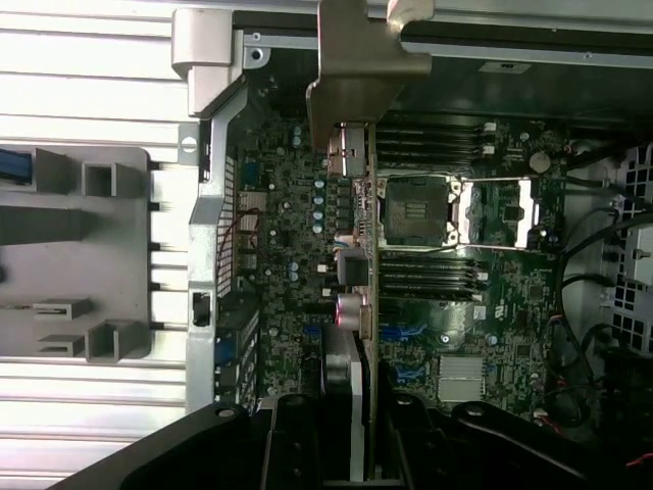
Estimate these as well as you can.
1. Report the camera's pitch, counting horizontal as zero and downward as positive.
Approximately 87 degrees.
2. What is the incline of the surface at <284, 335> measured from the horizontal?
Approximately 3 degrees.
